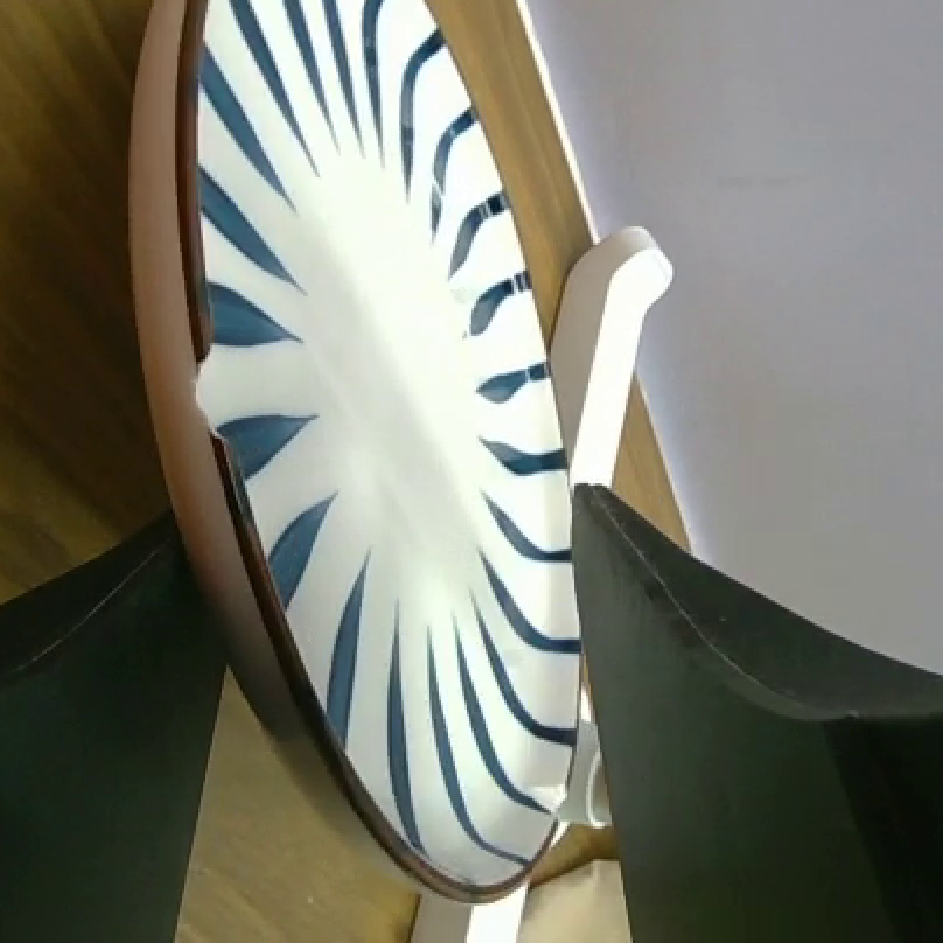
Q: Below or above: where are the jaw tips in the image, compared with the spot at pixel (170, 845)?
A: The jaw tips appear above the spot at pixel (170, 845) in the image.
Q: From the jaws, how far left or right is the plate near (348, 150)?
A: My estimate is 14 millimetres to the left.
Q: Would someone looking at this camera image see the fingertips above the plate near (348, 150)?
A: No.
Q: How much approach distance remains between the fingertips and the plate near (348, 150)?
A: The plate near (348, 150): 86 millimetres.
